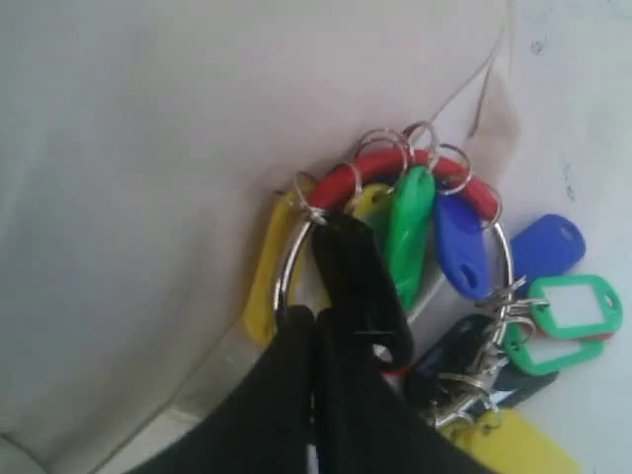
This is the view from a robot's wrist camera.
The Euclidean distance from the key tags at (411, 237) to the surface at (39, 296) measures 122 millimetres.
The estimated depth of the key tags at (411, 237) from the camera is 156 millimetres.
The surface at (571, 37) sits 233 millimetres from the camera.
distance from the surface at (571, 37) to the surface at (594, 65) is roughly 18 millimetres
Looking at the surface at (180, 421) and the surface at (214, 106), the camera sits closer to the surface at (180, 421).
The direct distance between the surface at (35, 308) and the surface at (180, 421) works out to 59 millimetres.
